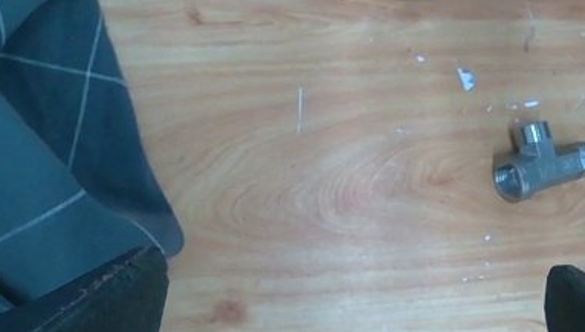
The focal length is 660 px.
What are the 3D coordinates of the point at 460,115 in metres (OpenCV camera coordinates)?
(0.091, -0.027, 0.349)

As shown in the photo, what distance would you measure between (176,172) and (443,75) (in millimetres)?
147

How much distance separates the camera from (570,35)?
0.365 m

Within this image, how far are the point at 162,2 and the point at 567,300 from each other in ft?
0.807

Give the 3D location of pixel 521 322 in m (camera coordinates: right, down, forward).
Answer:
(0.127, 0.087, 0.353)

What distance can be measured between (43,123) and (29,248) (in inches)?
2.42

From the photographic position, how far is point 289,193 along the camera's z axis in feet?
1.074

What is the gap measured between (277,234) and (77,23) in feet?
0.432

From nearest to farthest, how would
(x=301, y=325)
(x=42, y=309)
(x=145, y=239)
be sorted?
(x=42, y=309)
(x=145, y=239)
(x=301, y=325)

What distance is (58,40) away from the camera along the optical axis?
299mm

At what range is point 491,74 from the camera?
1.160 feet

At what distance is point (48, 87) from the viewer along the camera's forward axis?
296 mm

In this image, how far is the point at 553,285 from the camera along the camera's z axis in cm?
13.7

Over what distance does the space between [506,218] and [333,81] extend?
0.396ft

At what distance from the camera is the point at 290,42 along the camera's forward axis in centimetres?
33.0

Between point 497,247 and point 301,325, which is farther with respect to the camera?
point 497,247

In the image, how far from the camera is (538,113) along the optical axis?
1.178 feet

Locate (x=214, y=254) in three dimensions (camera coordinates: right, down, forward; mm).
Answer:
(-36, 43, 319)

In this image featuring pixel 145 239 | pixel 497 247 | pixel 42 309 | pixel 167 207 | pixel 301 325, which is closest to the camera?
pixel 42 309

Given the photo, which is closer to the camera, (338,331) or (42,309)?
(42,309)

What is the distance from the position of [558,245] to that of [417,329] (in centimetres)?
9.6

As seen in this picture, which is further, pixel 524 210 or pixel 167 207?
pixel 524 210

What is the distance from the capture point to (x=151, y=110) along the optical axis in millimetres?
315
